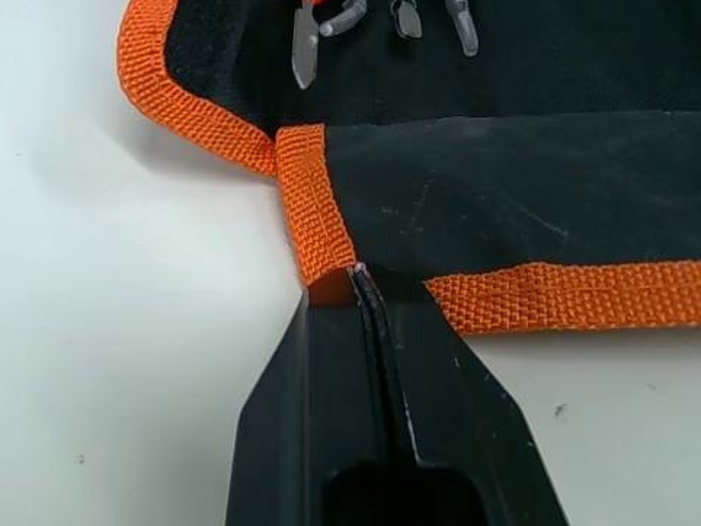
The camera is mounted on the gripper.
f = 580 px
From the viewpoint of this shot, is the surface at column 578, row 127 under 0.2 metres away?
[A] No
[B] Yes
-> [B]
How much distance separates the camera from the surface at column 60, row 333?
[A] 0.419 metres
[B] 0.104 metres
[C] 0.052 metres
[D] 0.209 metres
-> [B]
